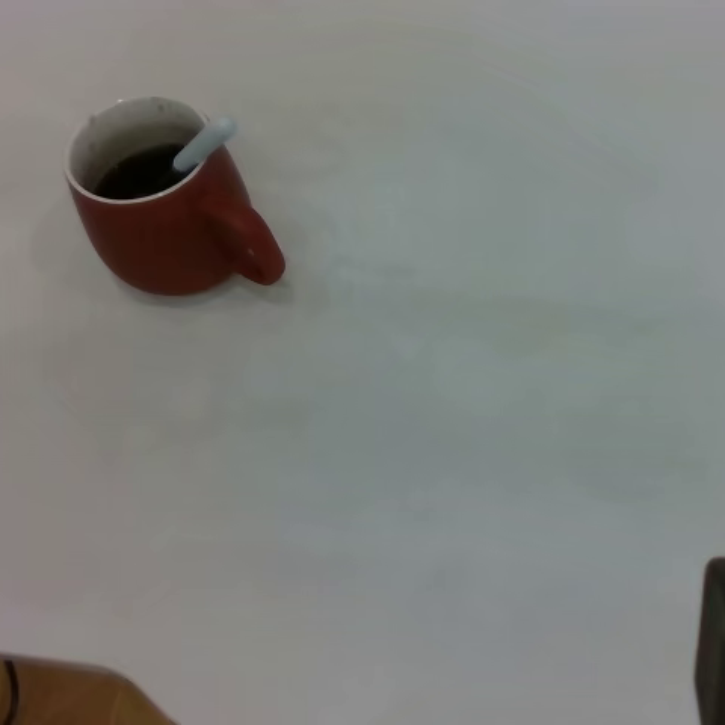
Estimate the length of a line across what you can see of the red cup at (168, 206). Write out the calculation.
True size ≈ 9.5 cm
Opposite edges: (94, 246), (236, 170)
Size in the image = √((236 − 94)² + (246 − 170)²) = 161 px
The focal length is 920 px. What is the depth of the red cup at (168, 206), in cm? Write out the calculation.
Depth = focal length × true size ÷ size in the image = 920 × 9.5 ÷ 161 = 54.3 cm
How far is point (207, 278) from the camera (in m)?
0.572
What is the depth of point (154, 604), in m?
0.488
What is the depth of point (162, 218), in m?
0.510
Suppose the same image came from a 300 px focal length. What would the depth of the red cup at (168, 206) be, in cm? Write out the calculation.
Depth = focal length × true size ÷ size in the image = 300 × 9.5 ÷ 161 = 17.7 cm
